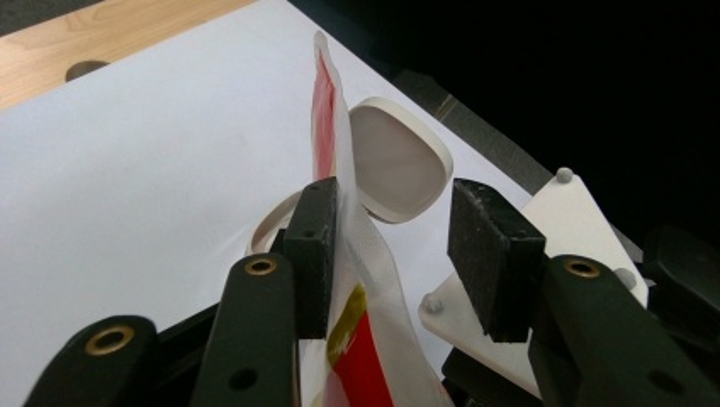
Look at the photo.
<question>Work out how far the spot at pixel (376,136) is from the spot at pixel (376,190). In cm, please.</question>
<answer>4.2cm</answer>
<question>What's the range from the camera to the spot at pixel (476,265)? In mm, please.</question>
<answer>89mm</answer>
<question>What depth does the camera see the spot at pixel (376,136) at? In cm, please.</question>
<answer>21.2cm</answer>
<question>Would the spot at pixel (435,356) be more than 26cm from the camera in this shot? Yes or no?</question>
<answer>yes</answer>
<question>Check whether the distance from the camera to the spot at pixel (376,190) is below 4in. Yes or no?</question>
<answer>no</answer>
